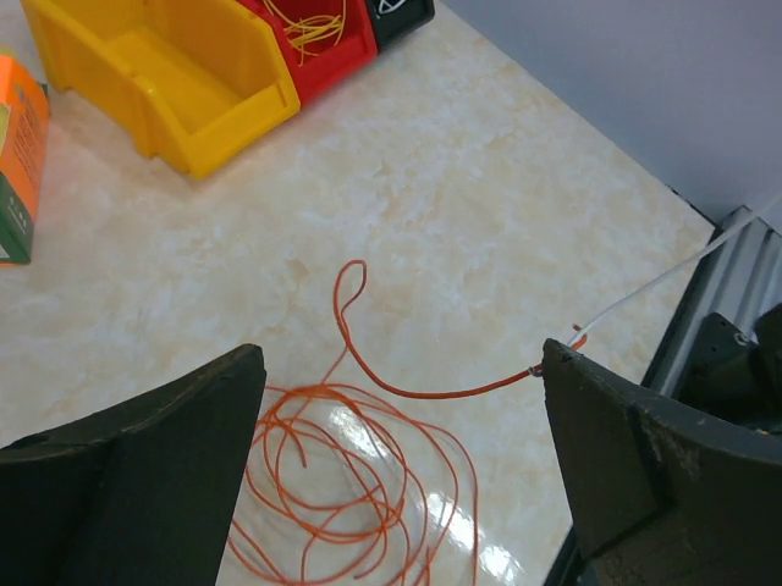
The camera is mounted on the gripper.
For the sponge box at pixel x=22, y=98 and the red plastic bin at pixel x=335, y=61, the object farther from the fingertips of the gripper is the red plastic bin.
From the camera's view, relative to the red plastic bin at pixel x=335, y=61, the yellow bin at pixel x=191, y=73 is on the left.
